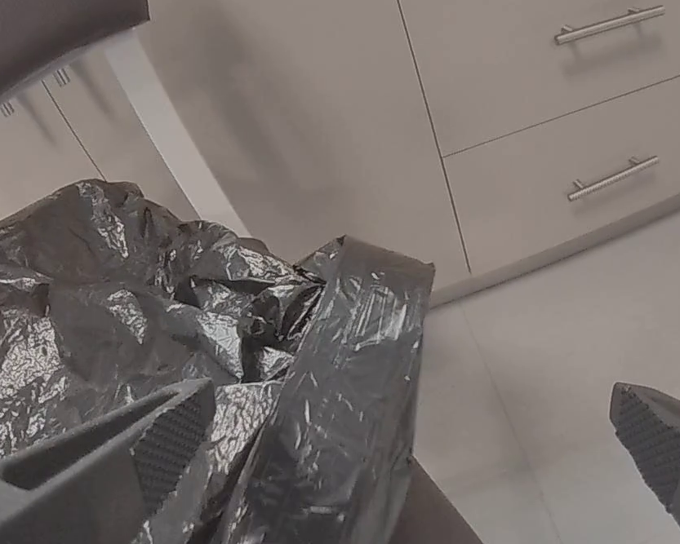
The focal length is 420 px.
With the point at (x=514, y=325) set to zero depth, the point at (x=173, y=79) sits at -28.3cm.
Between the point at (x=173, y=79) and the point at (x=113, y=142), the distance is 10.4cm.
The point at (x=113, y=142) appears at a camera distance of 42.8cm.
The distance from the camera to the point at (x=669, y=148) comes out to 48.9cm.
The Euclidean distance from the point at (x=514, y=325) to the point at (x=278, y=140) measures 48.1cm.
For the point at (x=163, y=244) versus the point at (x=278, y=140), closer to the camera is the point at (x=163, y=244).
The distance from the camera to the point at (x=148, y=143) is 43.4cm.
